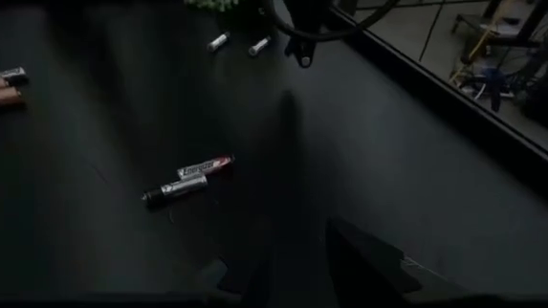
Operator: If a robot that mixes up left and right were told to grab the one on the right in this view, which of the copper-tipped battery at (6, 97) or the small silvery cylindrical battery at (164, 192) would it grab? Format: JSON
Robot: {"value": "the copper-tipped battery"}
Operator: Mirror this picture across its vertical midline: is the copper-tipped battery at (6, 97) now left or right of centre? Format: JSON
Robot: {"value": "right"}
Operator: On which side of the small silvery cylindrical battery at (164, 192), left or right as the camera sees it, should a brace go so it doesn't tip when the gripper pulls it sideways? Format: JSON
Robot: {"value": "right"}
